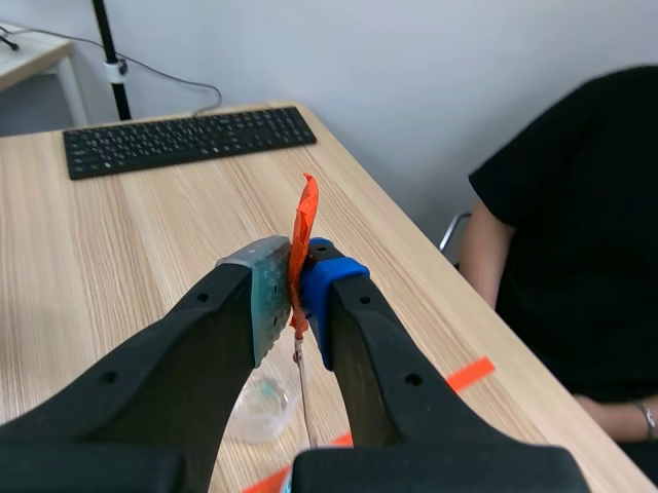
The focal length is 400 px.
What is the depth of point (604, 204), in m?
0.56
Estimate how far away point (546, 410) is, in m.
0.48
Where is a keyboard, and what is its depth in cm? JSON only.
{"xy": [99, 151], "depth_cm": 64.4}
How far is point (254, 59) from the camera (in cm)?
83.7
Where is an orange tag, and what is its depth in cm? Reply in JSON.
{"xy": [298, 256], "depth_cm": 12.0}
